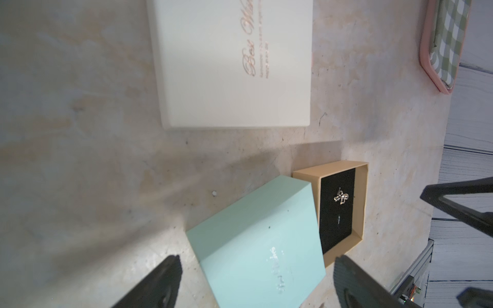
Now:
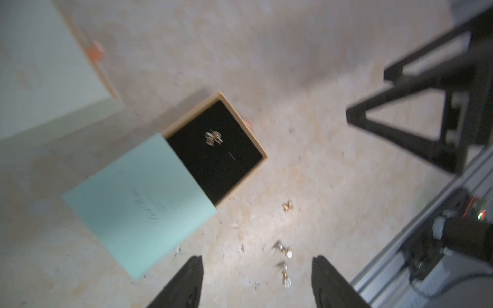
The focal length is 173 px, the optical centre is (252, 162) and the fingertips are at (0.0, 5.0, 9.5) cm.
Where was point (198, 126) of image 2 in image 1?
[335, 179]
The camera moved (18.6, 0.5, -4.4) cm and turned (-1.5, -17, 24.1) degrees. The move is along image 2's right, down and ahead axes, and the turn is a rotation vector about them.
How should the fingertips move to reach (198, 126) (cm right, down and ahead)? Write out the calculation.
Match in image 1: (335, 179)
Lens distortion: small
Corrected for the turn = (335, 179) rotated by (1.5, 17, -24.1) degrees = (408, 122)
Shift in x = 408 - 198 = 210 px
Pixels from centre = 408 - 252 = 156 px
Depth = (focal length · move right - pixels from centre · move ahead) / shift = (173 · 18.6 - 156 · (-4.4)) / 210 = (3217.8 - (-686.4)) / 210 = 3904.2 / 210 = 18.6 cm
Right of the camera ≈ -5.9 cm
Down from the camera ≈ -3.7 cm
Offset = (right, down, depth) - fingertips = (-5.9, -3.7, 18.6) - (0.0, 5.0, 9.5) = (-5.9, -8.7, 9.1) cm
Is that point where the fingertips would close? no
